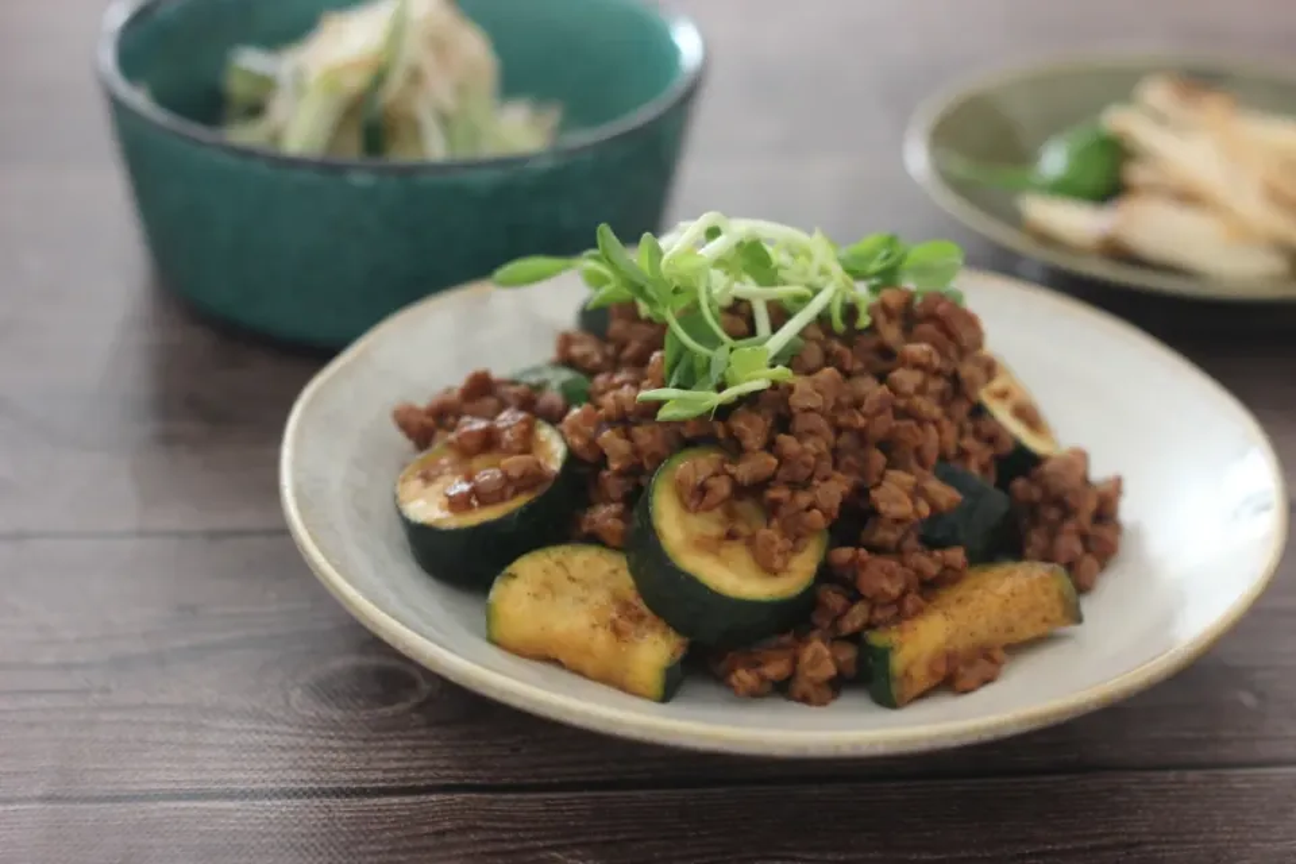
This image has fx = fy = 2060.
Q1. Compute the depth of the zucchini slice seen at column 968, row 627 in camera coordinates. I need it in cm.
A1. about 42.7 cm

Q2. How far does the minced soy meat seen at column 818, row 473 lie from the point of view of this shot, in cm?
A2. about 42.8 cm

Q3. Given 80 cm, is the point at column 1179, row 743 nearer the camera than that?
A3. yes

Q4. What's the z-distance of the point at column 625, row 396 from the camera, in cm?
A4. about 44.0 cm

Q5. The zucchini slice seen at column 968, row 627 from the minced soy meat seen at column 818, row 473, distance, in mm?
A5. about 44 mm

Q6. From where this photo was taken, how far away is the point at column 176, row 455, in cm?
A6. about 53.0 cm

